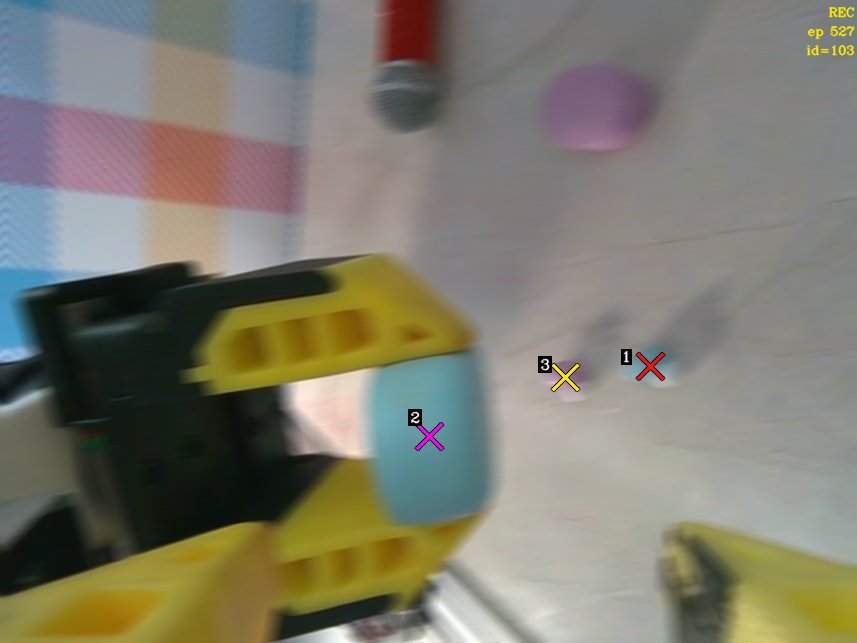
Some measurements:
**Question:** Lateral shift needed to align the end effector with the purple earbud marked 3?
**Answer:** Roughly 5.6cm right.

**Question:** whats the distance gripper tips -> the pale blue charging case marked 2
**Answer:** roughly 4.0cm

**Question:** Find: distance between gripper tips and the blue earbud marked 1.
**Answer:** Something like 20.7cm.

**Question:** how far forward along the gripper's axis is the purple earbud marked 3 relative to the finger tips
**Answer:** Around 21.3cm to go.

